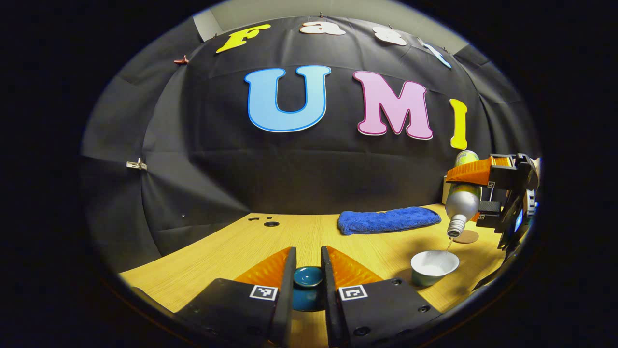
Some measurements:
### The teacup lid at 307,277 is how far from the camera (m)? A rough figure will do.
Its depth is about 0.09 m.

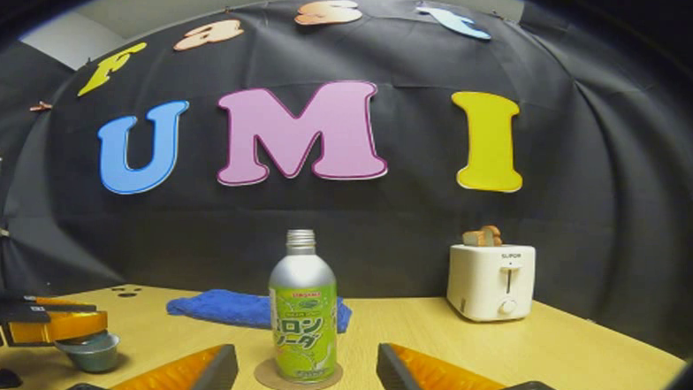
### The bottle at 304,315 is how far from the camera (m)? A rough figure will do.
Its depth is about 0.23 m.

